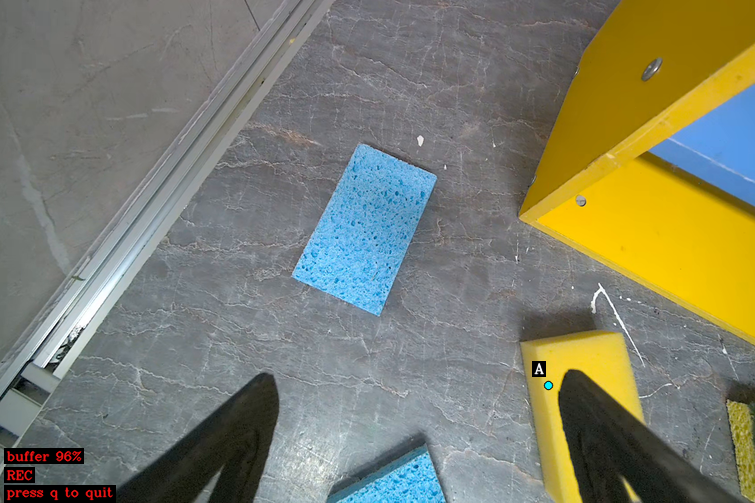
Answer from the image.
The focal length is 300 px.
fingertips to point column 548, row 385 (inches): 6.2
